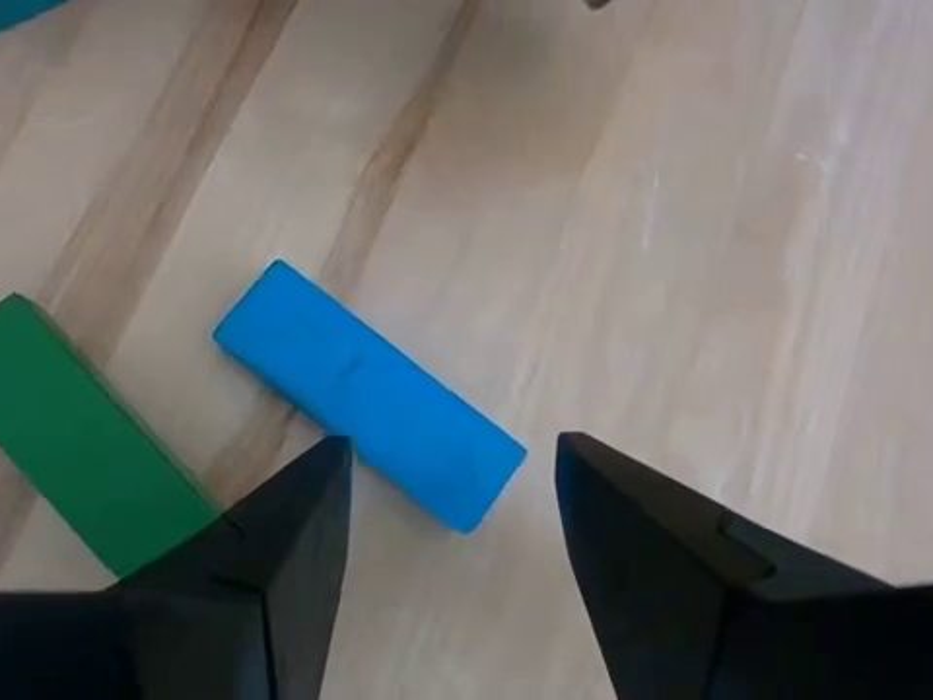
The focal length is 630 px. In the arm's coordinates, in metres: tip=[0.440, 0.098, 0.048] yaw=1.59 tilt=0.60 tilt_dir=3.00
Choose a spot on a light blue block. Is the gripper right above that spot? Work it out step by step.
Light blue block: pixel (372, 397)
Where the gripper would land: (421, 469)
Gap right in the image ≈ -0.011 m
Gap up in the image ≈ 0.016 m
Image right, in the arm's axes = (cos(yaw), sin(yaw)) = (cos(1.59), sin(1.59)) = (-0.019, 1.000)
Image up, in the arm's axes = (-sin(yaw), cos(yaw)) = (-1.000, -0.019)
Move = gap right × image right + gap up × image up = -0.011 × (-0.019, 1.000) + 0.016 × (-1.000, -0.019) = (-0.016, -0.011) m
Goal = tip + move = (0.440, 0.098) + (-0.016, -0.011) = (0.424, 0.087) m
Distance to move = √((-0.016)² + (-0.011)²) = 0.019 m
Lined up (within 0.02 m)? 0.019 < 0.02, so yes
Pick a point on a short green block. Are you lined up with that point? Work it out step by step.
Short green block: pixel (69, 438)
Where the gripper would land: (421, 469)
Gap right in the image ≈ -0.076 m
Gap up in the image ≈ 0.005 m
Image right, in the arm's axes = (cos(yaw), sin(yaw)) = (cos(1.59), sin(1.59)) = (-0.019, 1.000)
Image up, in the arm's axes = (-sin(yaw), cos(yaw)) = (-1.000, -0.019)
Move = gap right × image right + gap up × image up = -0.076 × (-0.019, 1.000) + 0.005 × (-1.000, -0.019) = (-0.004, -0.076) m
Goal = tip + move = (0.440, 0.098) + (-0.004, -0.076) = (0.436, 0.022) m
Distance to move = √((-0.004)² + (-0.076)²) = 0.076 m
Lined up (within 0.02 m)? 0.076 ≥ 0.02, so no
